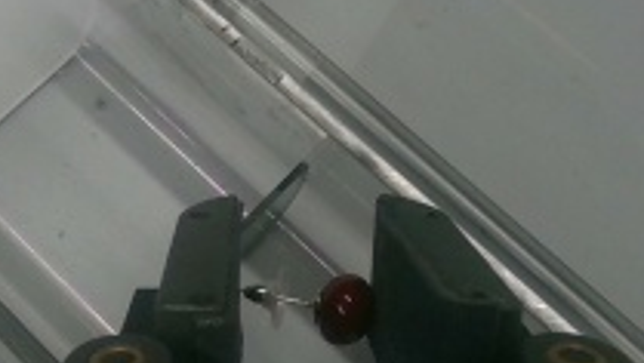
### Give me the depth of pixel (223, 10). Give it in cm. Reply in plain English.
The scene depth at pixel (223, 10) is 11.0 centimetres.

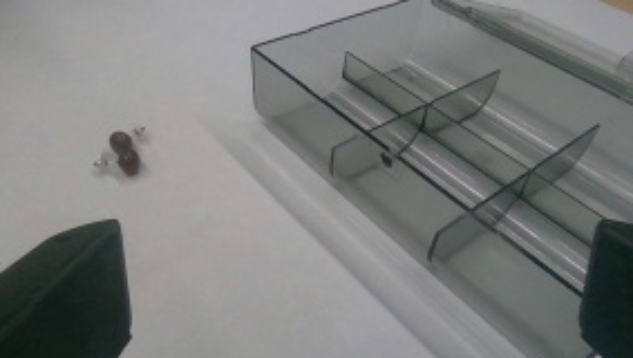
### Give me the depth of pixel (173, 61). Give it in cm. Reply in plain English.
The scene depth at pixel (173, 61) is 29.8 centimetres.

